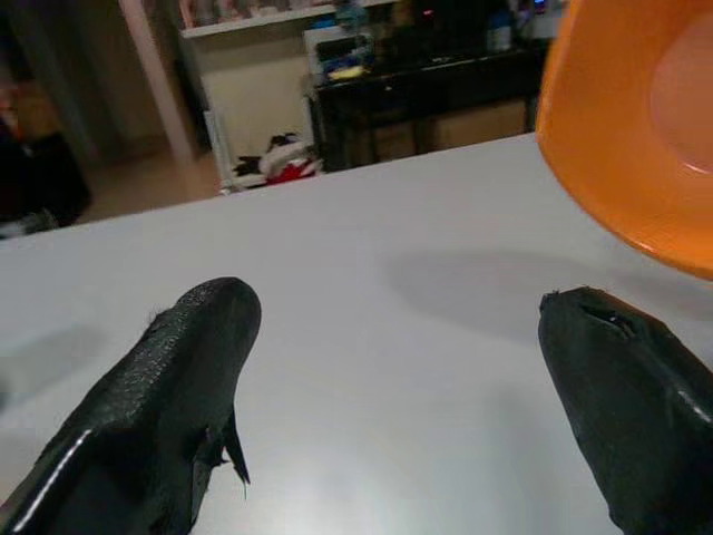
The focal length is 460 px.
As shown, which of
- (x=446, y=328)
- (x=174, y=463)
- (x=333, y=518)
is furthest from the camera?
(x=446, y=328)

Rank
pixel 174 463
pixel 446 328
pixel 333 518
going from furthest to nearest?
1. pixel 446 328
2. pixel 333 518
3. pixel 174 463

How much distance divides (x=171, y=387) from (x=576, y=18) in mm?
243

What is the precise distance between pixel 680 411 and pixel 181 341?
7.3 centimetres

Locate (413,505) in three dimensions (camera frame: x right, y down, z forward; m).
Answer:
(0.025, 0.108, 0.205)

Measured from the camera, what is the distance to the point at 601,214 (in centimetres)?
22.0

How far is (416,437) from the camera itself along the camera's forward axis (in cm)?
23.9

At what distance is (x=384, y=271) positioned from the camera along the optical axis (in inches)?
16.02

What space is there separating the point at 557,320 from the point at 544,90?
179 millimetres

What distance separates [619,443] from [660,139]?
0.222 metres

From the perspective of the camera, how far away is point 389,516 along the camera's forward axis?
0.203m

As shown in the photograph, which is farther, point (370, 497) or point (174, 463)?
point (370, 497)

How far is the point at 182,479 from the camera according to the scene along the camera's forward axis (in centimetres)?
6.8

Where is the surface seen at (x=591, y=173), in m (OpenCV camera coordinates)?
(0.117, -0.047, 0.227)

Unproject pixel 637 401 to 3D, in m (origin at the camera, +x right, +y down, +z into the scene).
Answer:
(0.043, 0.021, 0.069)

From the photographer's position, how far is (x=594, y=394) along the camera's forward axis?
0.260 ft

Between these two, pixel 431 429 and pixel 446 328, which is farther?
pixel 446 328

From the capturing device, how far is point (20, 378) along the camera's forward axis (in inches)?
13.97

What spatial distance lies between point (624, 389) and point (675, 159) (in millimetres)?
215

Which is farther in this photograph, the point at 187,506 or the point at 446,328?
the point at 446,328

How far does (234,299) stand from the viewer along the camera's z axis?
8.6 cm

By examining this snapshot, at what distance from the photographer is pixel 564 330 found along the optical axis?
8.9cm

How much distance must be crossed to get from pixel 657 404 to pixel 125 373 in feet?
0.253
